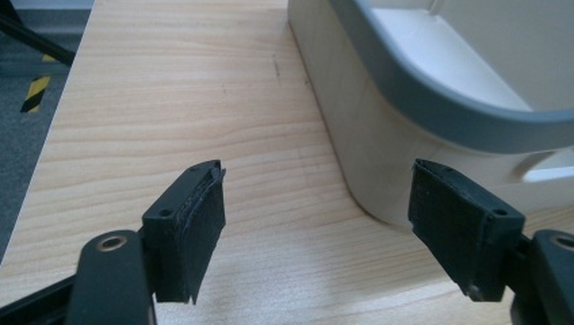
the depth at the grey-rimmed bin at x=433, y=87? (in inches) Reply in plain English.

Roughly 3.6 inches from the viewpoint.

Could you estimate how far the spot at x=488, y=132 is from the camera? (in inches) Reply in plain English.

Its depth is about 3.5 inches.

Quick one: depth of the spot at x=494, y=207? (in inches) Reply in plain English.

It's roughly 2.7 inches from the lens.

